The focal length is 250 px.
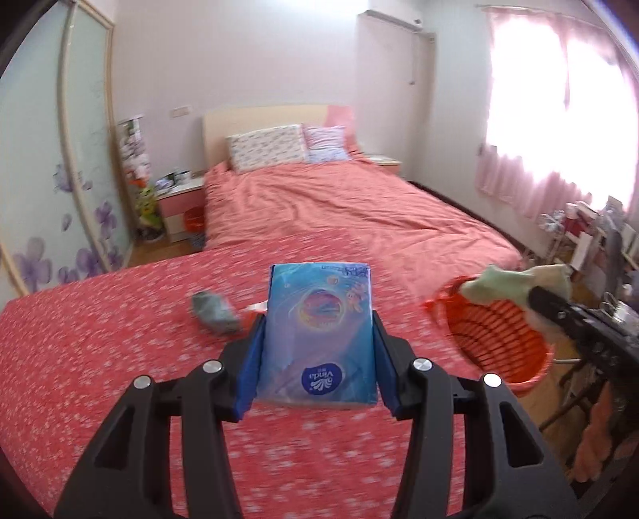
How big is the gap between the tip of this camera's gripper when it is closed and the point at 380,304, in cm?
26.6

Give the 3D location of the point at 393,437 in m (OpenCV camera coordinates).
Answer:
(0.081, 0.190, 0.206)

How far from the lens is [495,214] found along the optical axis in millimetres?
1999

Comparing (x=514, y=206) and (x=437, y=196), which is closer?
(x=514, y=206)

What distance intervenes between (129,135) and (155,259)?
3.424 ft

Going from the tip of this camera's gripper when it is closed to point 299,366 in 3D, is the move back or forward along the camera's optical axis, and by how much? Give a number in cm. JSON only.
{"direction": "back", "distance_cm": 3.6}

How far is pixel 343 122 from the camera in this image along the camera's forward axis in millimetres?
2114

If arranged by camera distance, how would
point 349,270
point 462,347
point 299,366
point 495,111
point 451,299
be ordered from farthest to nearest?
point 495,111 → point 462,347 → point 451,299 → point 349,270 → point 299,366

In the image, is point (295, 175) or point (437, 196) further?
point (437, 196)

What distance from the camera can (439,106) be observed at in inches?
85.78

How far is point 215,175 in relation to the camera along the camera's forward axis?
1.634m

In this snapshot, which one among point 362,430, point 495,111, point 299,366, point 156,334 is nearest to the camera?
point 299,366

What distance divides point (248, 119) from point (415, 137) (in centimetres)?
202.8

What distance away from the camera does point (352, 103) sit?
6.907 feet

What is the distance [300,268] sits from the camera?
0.119 meters

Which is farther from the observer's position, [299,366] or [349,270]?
[349,270]

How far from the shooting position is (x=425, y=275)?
2.609 ft

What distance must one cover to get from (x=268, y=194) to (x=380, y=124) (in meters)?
1.756

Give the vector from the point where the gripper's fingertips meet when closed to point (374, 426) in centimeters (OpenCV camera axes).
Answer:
(6.2, 14.5, 8.8)

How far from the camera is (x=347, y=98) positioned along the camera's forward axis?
6.742ft

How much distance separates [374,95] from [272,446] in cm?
282.5

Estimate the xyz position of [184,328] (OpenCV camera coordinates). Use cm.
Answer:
(-20.1, 10.1, 32.2)

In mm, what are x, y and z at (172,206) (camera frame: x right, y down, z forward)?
(-1133, -425, 1645)

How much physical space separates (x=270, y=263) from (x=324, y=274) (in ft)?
1.156

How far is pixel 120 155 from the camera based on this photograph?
4.633 ft

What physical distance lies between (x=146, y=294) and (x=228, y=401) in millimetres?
426

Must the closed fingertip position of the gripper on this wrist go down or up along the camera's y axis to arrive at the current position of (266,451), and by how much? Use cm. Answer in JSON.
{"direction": "down", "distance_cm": 16.2}
